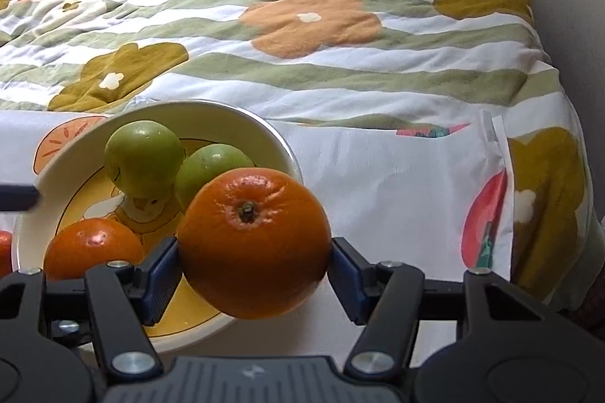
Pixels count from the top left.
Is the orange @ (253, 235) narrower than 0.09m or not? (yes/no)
yes

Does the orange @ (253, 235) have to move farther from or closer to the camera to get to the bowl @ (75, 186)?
farther

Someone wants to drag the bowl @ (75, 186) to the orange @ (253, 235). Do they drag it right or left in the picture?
right

